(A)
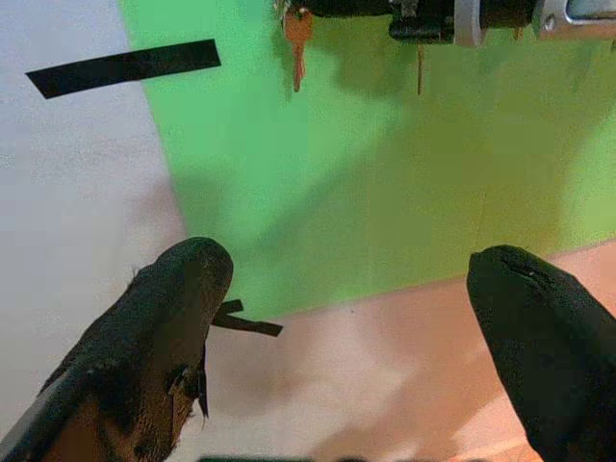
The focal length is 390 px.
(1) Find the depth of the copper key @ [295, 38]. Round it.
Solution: 24 cm
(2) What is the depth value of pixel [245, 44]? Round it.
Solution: 25 cm
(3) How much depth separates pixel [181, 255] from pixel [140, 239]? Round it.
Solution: 22 cm
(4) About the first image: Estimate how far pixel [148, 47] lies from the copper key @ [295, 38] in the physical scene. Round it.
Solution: 9 cm
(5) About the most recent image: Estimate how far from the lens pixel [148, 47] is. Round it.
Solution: 24 cm
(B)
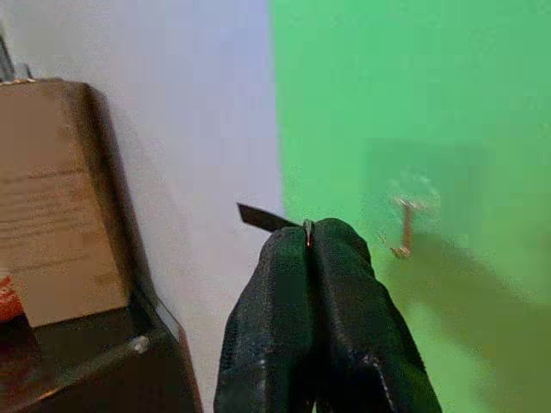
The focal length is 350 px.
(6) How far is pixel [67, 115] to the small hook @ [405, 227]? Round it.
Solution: 53 cm
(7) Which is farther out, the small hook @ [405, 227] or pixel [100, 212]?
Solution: Pixel [100, 212]
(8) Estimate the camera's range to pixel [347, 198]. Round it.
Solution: 17 cm
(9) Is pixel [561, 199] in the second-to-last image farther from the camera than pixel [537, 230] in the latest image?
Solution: Yes
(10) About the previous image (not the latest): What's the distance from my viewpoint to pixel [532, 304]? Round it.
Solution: 7 cm
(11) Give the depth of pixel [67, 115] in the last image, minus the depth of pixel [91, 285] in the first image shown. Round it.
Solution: 19 cm
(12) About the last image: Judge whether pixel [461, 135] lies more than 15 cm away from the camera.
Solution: No
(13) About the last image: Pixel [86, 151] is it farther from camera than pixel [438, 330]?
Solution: Yes
